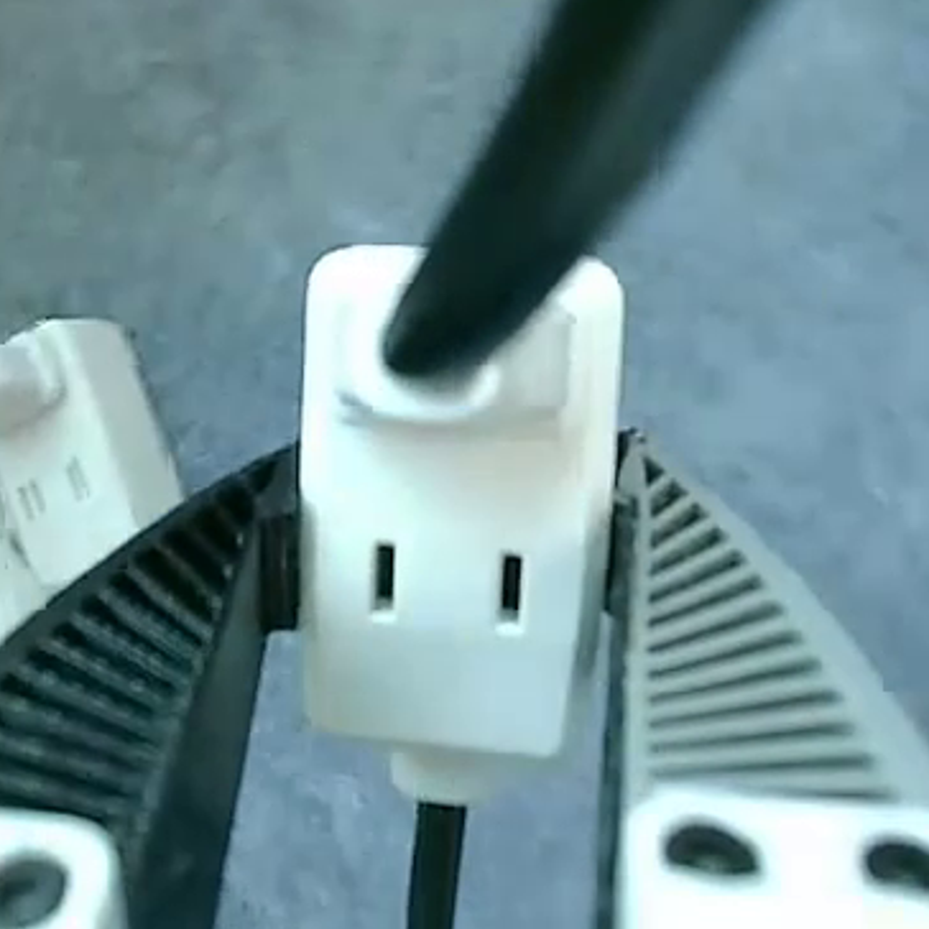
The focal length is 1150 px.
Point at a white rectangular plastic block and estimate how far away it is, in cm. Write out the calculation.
Pixel: (455, 504)
Endpoints: (305, 518), (606, 534)
Size in the image = sqrt((606 - 305)^2 + (534 - 518)^2) = 301 px
True size ≈ 3.1 cm
Distance from the camera = focal length * true size / size in the image = 1150 * 3.1 / 301 = 11.8 cm
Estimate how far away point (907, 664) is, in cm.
17.6
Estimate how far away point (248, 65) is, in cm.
23.2
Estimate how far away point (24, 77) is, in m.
0.259
